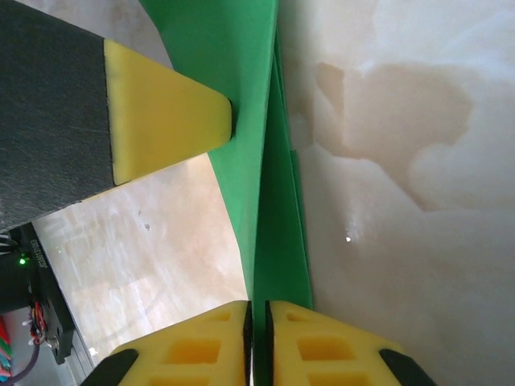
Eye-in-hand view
Find the distance between the paper at (249,96) and the camera.
1) 4.9 cm 2) 9.6 cm 3) 2.5 cm

2)

Find the gripper-frame vertical offset from the pointing axis to the paper at (249,96).
1) 5.8 cm up 2) 5.8 cm down

1)

What left-right shift would put the TCP in line with the paper at (249,96)?

0.3 cm to the left

